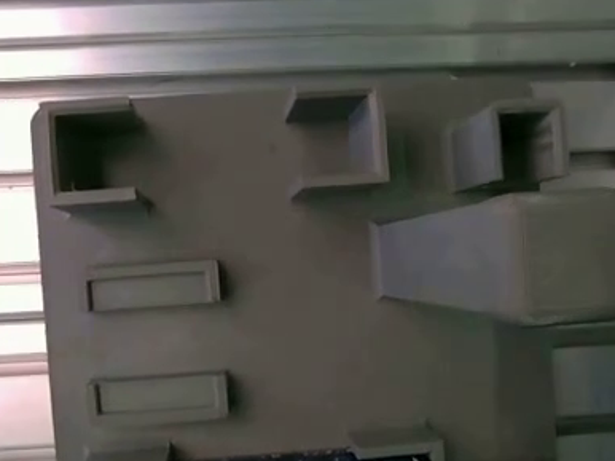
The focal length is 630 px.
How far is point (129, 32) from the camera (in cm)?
27.3
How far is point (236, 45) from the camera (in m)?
0.273
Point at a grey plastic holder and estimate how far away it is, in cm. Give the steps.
Pixel: (529, 144)
Edges: (446, 150), (565, 139)
Apparent span = √((565 - 446)² + (150 - 139)²) = 120 px
Physical span ≈ 4.6 cm
Distance from the camera = focal length · physical span / apparent span = 630 · 4.6 / 120 = 24.1 cm
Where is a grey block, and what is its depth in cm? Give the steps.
Pixel: (523, 259)
Edges: (498, 198), (507, 319)
Apparent span = √((507 - 498)² + (319 - 198)²) = 121 px
Physical span ≈ 2.6 cm
Distance from the camera = focal length · physical span / apparent span = 630 · 2.6 / 121 = 13.5 cm
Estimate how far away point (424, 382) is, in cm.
27.2
